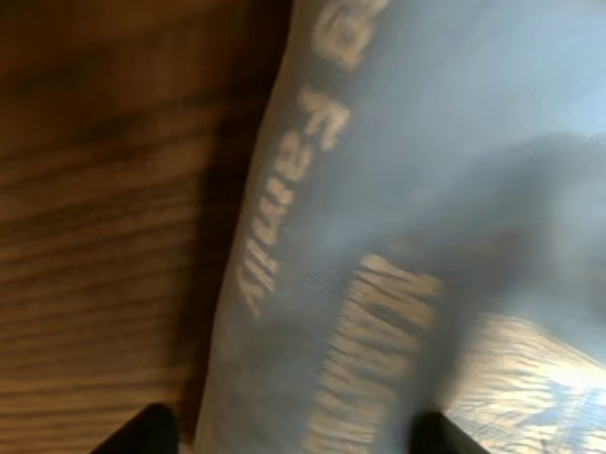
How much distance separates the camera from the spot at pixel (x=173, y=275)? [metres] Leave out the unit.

0.136

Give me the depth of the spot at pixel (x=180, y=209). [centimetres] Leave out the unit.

12.6

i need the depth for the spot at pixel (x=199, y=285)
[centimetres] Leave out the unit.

13.8

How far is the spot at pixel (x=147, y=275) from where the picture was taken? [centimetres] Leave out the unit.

13.5

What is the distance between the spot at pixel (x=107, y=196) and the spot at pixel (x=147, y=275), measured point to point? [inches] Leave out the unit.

0.9

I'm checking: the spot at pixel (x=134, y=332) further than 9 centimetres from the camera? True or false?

True.

